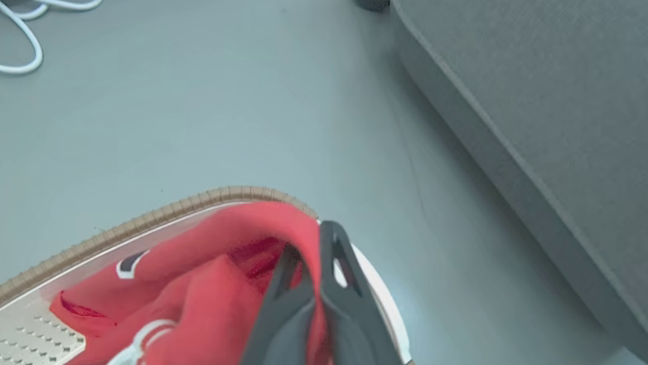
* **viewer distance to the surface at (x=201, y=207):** 28.2 centimeters
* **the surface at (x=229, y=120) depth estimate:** 49.7 centimeters
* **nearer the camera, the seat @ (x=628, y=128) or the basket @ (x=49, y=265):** The basket
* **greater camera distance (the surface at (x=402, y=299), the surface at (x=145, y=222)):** The surface at (x=402, y=299)
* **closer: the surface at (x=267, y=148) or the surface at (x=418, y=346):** The surface at (x=418, y=346)
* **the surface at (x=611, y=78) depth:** 29.8 centimeters
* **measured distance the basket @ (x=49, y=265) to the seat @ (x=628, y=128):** 41.6 centimeters
